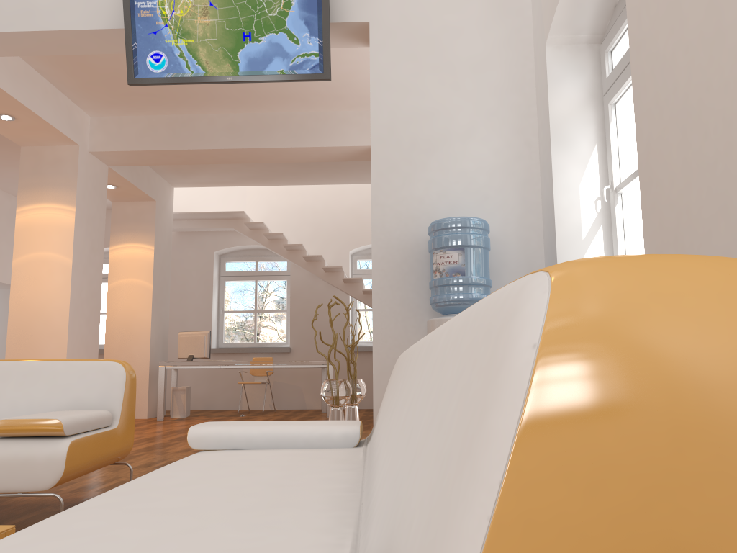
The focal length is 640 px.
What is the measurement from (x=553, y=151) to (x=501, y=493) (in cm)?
389

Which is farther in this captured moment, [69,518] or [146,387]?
[146,387]

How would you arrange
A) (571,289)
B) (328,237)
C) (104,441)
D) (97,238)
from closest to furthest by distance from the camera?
(571,289), (104,441), (97,238), (328,237)

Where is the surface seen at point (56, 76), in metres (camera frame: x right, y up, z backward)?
(-2.96, 1.90, -6.06)

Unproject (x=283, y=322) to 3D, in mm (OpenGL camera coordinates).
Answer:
(-1681, -923, -12684)

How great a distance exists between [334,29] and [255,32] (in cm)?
57

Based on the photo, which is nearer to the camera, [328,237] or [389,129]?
[389,129]

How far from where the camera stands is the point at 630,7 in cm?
261

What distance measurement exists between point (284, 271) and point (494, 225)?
7231mm

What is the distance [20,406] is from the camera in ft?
9.62

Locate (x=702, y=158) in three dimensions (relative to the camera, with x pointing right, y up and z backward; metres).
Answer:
(1.07, 0.37, -2.03)

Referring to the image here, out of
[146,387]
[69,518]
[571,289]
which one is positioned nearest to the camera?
[571,289]

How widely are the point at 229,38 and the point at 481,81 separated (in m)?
1.72

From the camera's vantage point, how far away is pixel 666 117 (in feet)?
7.52

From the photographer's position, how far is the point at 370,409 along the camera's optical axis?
1024 centimetres

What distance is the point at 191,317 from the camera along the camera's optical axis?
10640 mm

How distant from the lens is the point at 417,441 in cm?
60

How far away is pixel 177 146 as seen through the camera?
693 cm

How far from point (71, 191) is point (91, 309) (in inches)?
50.6

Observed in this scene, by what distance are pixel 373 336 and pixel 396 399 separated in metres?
2.87

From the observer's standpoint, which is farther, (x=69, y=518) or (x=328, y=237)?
(x=328, y=237)

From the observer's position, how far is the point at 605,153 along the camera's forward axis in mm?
3913

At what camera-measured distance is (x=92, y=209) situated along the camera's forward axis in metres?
7.03
